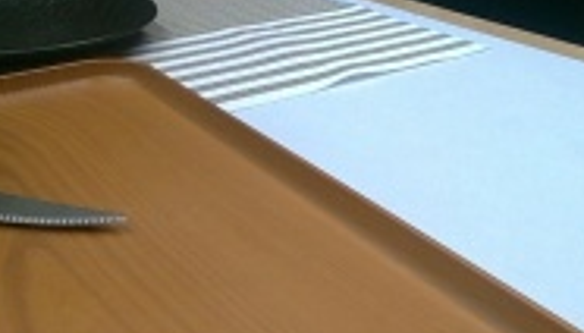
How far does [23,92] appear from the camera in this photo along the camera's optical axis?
40.4 centimetres

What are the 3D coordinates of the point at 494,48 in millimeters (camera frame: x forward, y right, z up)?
(530, 150, 87)

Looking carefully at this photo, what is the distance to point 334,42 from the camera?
534 mm

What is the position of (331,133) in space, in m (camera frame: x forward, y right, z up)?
(0.379, 0.021, 0.018)

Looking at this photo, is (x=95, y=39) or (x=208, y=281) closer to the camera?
(x=208, y=281)

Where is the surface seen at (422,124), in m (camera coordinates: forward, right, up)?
(0.396, 0.073, 0.023)

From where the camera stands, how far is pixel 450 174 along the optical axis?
340mm

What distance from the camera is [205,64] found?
477 millimetres

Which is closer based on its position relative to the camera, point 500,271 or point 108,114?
point 500,271

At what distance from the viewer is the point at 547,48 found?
0.542m

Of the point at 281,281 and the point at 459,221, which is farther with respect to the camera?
the point at 459,221

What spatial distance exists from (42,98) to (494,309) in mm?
285

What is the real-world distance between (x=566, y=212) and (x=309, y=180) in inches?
4.51

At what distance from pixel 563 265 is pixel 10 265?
8.35 inches

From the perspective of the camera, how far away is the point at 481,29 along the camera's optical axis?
57.8cm

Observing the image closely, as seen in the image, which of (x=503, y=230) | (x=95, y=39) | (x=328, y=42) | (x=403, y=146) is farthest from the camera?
(x=328, y=42)

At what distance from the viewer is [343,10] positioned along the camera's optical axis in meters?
0.620

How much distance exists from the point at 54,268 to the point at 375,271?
120 mm

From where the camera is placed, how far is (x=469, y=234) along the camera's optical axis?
11.45 inches

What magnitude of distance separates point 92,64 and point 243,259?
0.729ft

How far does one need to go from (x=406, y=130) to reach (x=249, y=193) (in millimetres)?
118

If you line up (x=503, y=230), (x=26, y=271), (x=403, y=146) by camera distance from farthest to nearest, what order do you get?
(x=403, y=146) > (x=503, y=230) > (x=26, y=271)

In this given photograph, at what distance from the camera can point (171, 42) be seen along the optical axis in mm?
519
